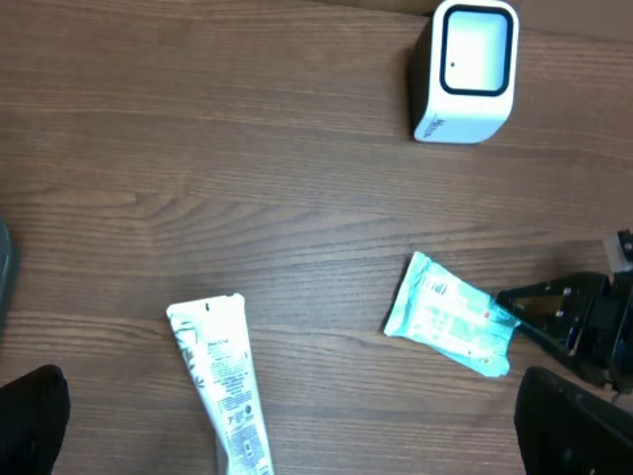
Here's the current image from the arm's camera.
Prompt: Suppose the image were accidentally flipped top-to-bottom. On which side of centre would the tube then be, left or right?
Response: Left

Prompt: Measured horizontally, which side edge of the photo is a shorter distance from the tube: left or right?
Response: Left

Prompt: If the image were mistakenly rotated a full 360 degrees, which side of centre would the pale green packet near <446, 316> land on, left or right?
Response: Right

Prompt: Compared with the left side of the image, does the right side show less or more of the pale green packet near <446, 316>?
Response: More

